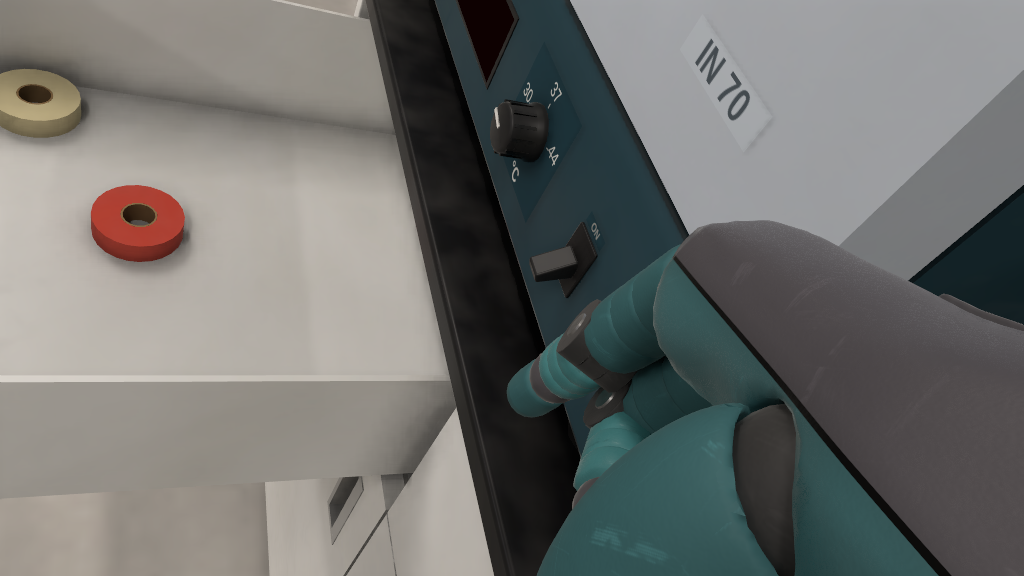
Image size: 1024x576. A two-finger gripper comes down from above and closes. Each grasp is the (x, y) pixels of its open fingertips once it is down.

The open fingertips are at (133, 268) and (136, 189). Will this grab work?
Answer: Yes

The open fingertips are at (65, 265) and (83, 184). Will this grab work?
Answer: No

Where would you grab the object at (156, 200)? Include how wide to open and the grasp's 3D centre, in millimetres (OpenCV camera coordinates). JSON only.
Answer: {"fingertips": [[75, 223], [196, 231]], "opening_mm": 89, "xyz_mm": [-308, -50, 603]}

